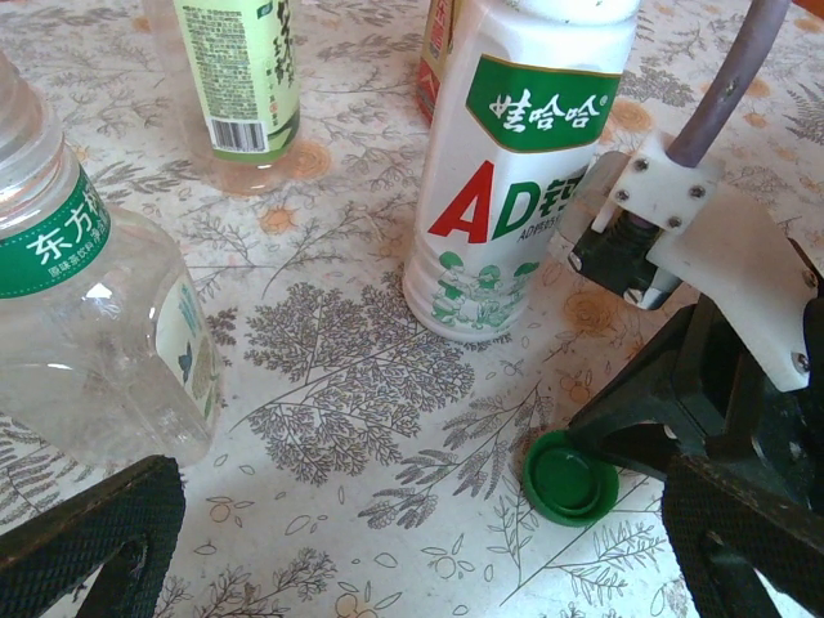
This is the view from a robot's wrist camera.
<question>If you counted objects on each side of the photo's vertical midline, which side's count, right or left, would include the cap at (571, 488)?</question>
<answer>right</answer>
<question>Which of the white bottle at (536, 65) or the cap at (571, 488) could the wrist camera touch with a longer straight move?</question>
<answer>the cap</answer>
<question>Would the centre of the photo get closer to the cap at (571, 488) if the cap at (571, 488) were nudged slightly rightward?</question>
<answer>no</answer>
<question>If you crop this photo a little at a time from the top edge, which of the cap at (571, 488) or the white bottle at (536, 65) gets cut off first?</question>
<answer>the white bottle</answer>
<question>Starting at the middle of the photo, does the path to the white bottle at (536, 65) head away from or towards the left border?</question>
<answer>away from</answer>
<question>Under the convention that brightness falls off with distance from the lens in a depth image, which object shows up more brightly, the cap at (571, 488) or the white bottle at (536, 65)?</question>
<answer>the white bottle</answer>
